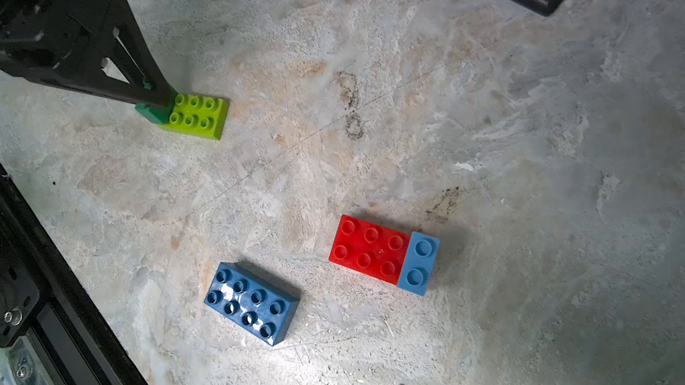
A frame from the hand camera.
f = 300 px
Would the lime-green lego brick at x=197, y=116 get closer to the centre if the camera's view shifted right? no
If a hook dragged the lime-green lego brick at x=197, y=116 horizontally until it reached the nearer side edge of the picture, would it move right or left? left
